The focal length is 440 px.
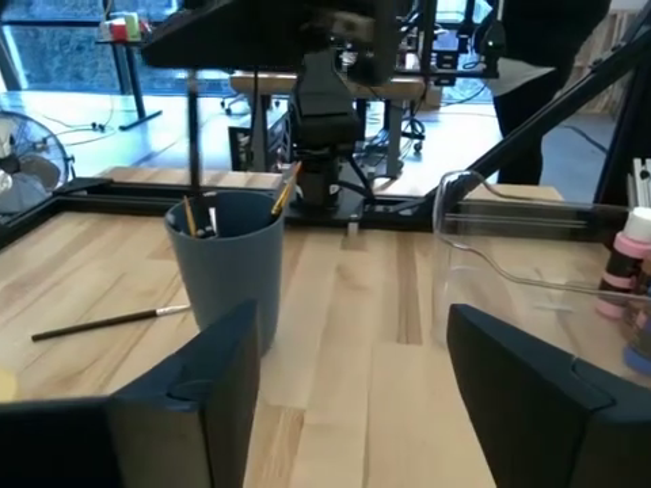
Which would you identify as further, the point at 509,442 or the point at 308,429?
the point at 308,429

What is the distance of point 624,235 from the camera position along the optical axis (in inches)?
14.91

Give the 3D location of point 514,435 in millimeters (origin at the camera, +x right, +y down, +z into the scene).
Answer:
(33, 33, 75)

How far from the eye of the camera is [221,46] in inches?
9.22

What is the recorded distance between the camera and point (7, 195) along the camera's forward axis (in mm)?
2295

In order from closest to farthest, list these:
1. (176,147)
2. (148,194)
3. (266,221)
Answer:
(266,221) → (148,194) → (176,147)

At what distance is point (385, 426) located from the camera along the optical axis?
30.3 cm

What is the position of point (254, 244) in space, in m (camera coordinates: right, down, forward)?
(-0.050, 0.000, 0.309)

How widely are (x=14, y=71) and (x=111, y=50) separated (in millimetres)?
1029

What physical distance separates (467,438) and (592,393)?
0.864ft

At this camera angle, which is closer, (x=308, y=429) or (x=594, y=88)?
(x=308, y=429)

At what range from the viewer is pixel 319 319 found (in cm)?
40.9

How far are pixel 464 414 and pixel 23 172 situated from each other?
2.71m

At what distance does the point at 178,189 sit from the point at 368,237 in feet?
0.97

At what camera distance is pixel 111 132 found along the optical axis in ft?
12.39

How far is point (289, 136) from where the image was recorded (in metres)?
0.52

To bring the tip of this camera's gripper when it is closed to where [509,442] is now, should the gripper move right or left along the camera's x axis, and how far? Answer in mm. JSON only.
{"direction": "right", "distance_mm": 22}

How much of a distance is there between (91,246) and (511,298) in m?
0.47

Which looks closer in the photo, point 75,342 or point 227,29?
point 227,29

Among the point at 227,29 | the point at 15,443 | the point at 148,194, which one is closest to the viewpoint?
the point at 15,443

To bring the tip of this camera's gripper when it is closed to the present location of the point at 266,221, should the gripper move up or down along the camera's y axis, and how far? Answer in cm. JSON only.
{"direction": "up", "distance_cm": 3.8}

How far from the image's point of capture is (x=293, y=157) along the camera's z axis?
1.773 feet

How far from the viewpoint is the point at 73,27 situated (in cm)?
389.4

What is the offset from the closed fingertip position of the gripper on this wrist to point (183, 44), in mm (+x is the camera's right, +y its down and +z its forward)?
(-84, -123, 118)

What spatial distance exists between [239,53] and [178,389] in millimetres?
217

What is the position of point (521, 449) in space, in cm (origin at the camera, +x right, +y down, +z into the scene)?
(3.3, 3.5, 7.3)

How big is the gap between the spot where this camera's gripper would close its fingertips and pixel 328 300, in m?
0.33
